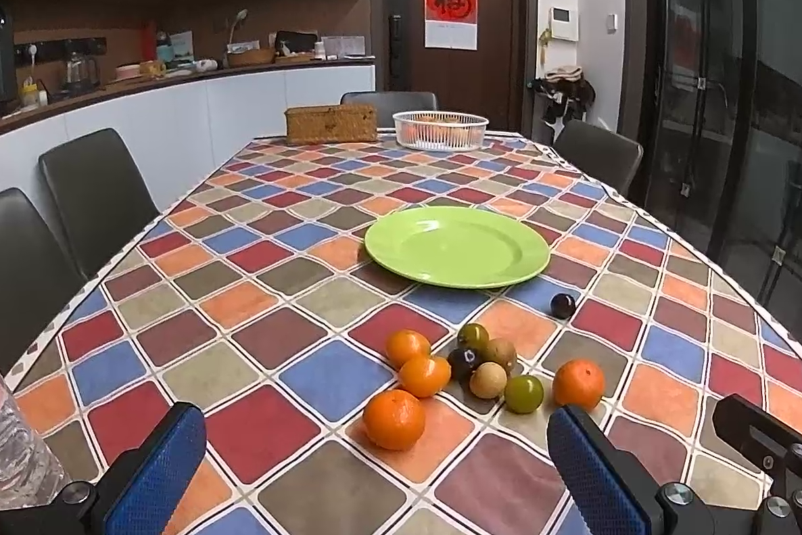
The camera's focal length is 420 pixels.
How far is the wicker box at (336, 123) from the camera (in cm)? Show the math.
True size ≈ 24.9 cm
Edges: (286, 126), (376, 122)
Size in pixels = √((376 − 286)² + (126 − 122)²) = 90 px
Depth = focal length × true size / size in pixels = 420 × 24.9 / 90 = 116.2 cm
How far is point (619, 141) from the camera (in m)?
0.791
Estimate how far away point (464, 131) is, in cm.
101.0
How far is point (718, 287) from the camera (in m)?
0.427
